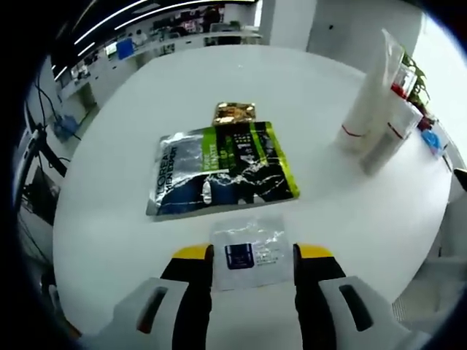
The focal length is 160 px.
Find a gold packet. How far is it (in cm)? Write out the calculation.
Position in the image: (233, 113)
Edges: (214, 113), (255, 113)
Size in the image = 255 - 214 = 41 px
True size: about 6.2 cm
Depth = focal length * true size / size in the image = 160 * 6.2 / 41 = 24.2 cm
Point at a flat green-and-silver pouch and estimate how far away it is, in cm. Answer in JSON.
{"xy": [219, 169], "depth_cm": 16.2}
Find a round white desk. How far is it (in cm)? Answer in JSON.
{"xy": [131, 219], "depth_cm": 12.6}
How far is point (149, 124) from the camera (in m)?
0.206
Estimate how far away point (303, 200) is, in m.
0.151
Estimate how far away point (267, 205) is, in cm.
14.6
